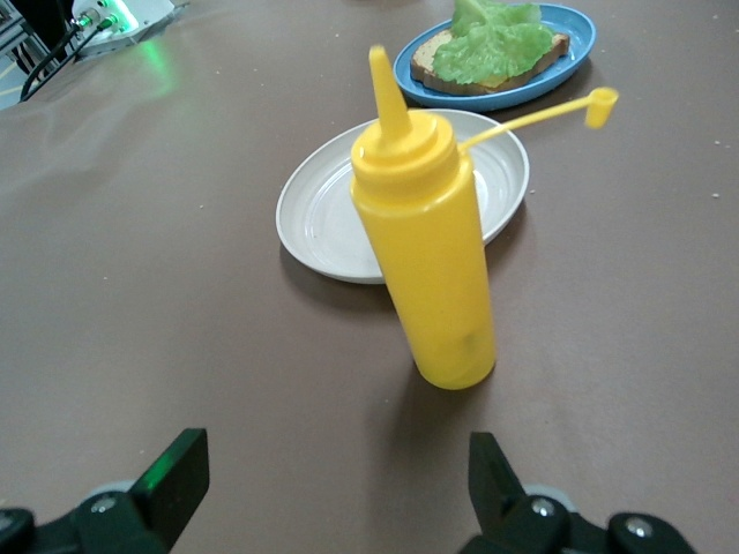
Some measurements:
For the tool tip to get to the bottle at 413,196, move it three centimetres right, nine centimetres up and zero centimetres forward.
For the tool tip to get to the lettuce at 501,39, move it fourteen centimetres right, twenty-six centimetres up and twenty-nine centimetres forward.
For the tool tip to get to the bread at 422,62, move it seven centimetres right, twenty-five centimetres up and thirty-four centimetres forward.
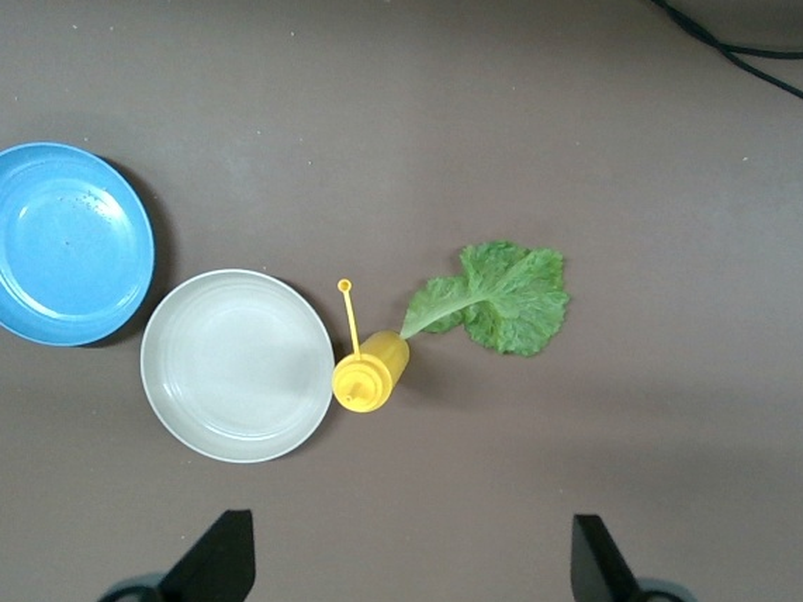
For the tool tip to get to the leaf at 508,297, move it seven centimetres right, five centimetres up and thirty-eight centimetres forward.
